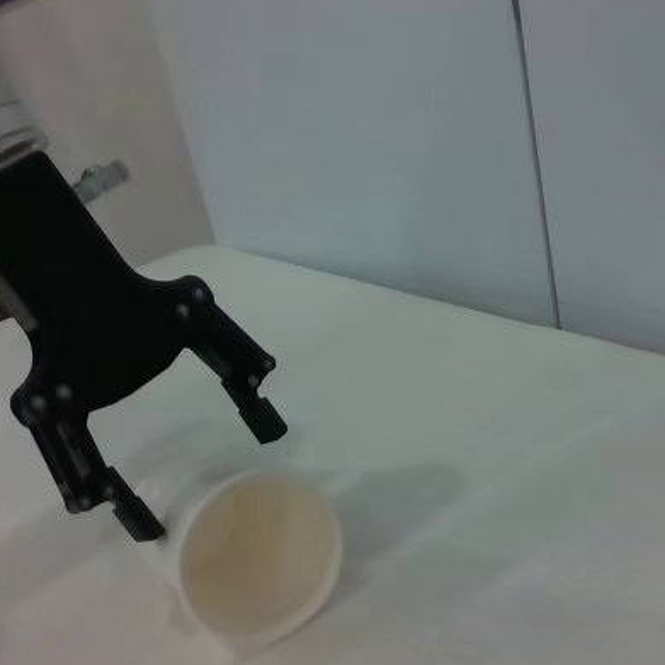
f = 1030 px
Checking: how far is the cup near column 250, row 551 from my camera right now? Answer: 0.444 m.
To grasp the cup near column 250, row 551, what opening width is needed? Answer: 0.080 m.
